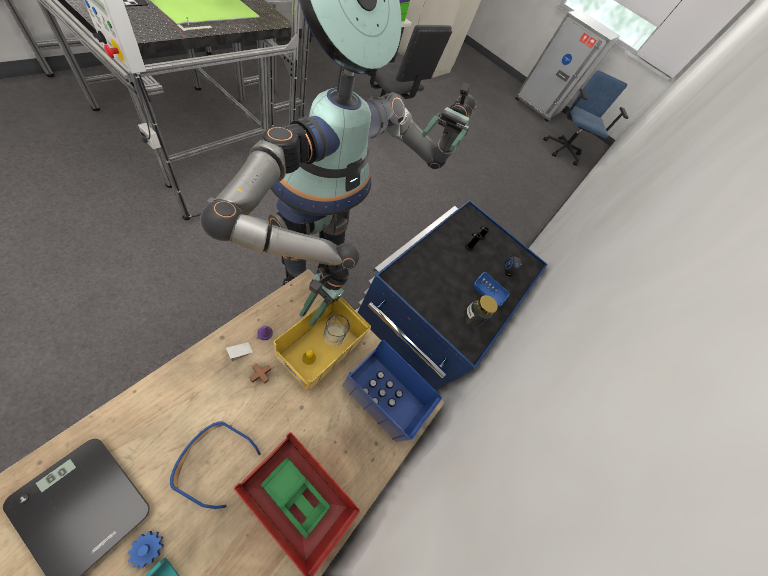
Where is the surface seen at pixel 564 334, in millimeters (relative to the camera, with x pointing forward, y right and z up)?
(661, 386, -99)

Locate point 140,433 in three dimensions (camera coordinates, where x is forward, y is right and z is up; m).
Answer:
(0.744, -0.586, -0.350)

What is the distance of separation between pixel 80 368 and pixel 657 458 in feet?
7.003

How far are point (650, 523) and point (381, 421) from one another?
2.235 feet

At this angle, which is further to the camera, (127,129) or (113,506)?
(127,129)

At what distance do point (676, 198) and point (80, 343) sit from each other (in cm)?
242.7

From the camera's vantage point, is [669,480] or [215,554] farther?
[215,554]

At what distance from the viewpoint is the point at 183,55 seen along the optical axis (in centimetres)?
293.4

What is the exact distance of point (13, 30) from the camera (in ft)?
6.949

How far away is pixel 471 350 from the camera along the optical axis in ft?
3.456

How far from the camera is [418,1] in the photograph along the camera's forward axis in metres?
3.762

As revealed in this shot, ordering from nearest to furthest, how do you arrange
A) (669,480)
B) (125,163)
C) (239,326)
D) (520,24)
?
(669,480)
(239,326)
(125,163)
(520,24)

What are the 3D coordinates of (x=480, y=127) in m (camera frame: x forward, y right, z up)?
(3.871, 1.208, 2.010)

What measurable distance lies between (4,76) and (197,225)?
185.2cm

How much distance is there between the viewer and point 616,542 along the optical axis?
253 millimetres

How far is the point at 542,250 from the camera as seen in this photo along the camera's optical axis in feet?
6.362

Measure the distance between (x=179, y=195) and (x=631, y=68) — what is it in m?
5.614

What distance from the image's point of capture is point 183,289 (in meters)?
1.838

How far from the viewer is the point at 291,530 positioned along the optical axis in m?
0.730

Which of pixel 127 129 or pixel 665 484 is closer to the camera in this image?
pixel 665 484

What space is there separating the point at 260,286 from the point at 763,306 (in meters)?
2.045

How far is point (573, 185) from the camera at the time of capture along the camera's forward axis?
379.8 cm

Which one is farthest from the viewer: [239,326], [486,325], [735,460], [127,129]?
[127,129]
